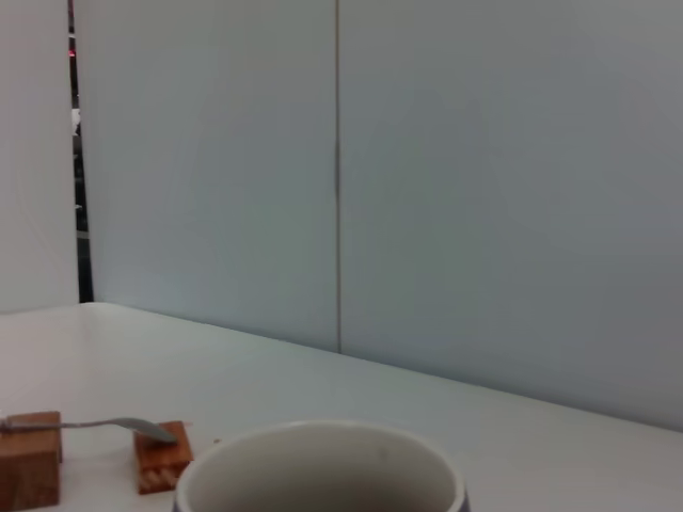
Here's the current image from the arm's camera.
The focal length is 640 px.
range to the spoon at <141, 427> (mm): 361
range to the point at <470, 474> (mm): 369
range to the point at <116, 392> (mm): 496
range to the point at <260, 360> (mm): 587
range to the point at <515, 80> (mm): 488
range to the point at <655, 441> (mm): 423
